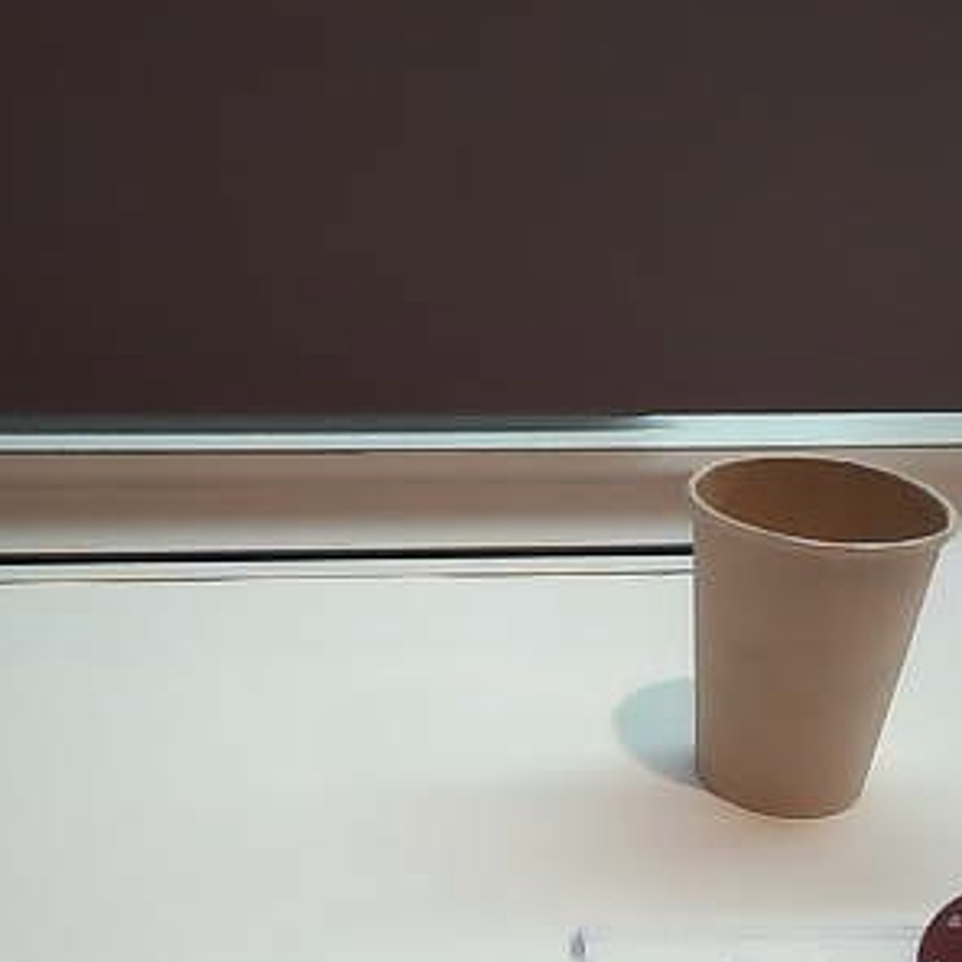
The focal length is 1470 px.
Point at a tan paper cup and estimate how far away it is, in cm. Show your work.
Position in the image: (784, 674)
Edges: (822, 459), (822, 814)
Size in pixels = 814 - 459 = 355 px
Actual size ≈ 10.8 cm
Depth = focal length · actual size / size in pixels = 1470 · 10.8 / 355 = 44.7 cm
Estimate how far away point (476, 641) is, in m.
0.54
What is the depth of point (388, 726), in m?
0.48
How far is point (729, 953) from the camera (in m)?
0.38
